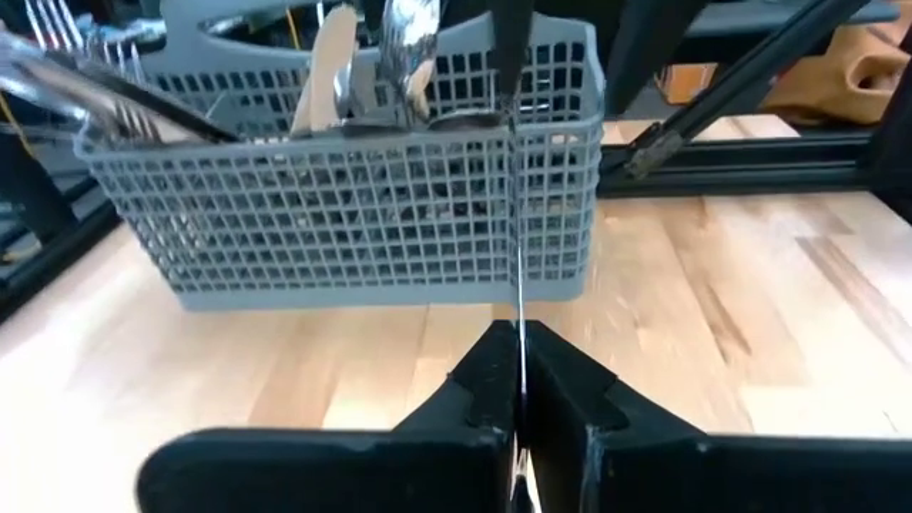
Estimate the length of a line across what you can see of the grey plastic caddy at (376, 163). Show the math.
Physical size ~ 30.4 cm
Edge pixels: (77, 151), (598, 172)
Size in pixels = sqrt((598 - 77)**2 + (172 - 151)**2) = 521 px
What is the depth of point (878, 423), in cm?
23.3
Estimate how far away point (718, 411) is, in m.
0.247
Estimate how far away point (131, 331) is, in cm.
33.9
